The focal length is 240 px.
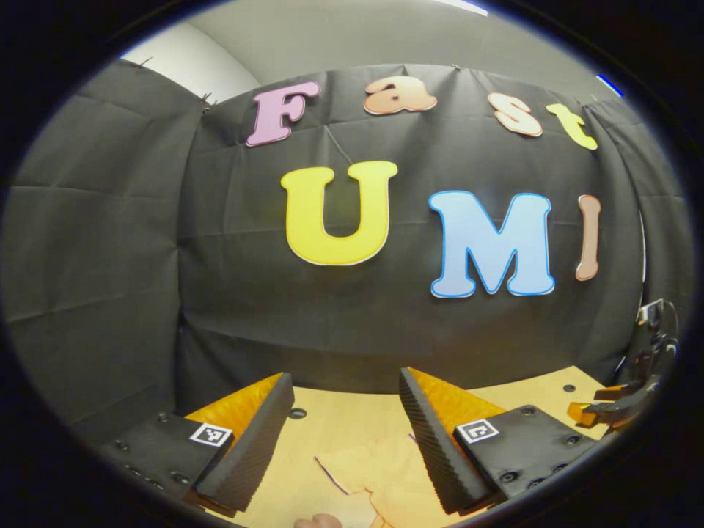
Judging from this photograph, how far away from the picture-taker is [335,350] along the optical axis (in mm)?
667

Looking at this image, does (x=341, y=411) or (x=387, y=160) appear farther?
(x=387, y=160)

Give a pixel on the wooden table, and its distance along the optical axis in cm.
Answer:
(345, 411), 55.0 cm

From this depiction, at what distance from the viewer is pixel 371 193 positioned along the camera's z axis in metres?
0.684

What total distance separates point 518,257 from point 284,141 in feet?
3.107

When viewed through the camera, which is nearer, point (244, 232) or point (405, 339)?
point (405, 339)

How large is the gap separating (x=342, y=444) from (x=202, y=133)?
5.090ft

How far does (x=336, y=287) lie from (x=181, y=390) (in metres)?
0.864

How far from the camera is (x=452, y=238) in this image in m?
0.635

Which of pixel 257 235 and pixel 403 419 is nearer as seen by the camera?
pixel 403 419

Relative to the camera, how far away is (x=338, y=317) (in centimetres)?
67.4

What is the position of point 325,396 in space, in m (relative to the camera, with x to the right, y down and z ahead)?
(-0.078, 0.470, 0.624)

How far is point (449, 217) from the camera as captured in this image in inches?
25.20

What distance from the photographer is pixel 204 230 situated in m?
0.788

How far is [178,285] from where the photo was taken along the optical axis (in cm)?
78.5

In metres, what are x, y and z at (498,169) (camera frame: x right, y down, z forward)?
(0.485, -0.357, 0.606)

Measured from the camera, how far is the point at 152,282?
2.136ft

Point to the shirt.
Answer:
(382,477)

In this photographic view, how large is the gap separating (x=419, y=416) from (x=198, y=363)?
3.323 feet
